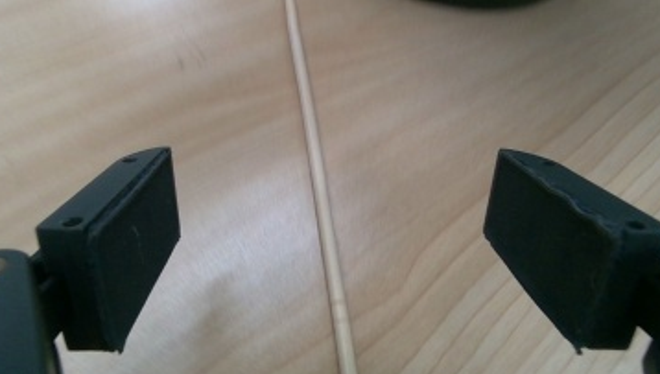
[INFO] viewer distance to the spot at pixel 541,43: 0.224 m
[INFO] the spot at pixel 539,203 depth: 0.088 m
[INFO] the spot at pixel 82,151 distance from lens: 0.161 m
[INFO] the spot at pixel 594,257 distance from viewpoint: 0.074 m
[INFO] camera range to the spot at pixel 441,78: 0.203 m
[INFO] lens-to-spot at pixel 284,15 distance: 0.208 m
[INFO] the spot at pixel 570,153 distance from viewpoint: 0.195 m
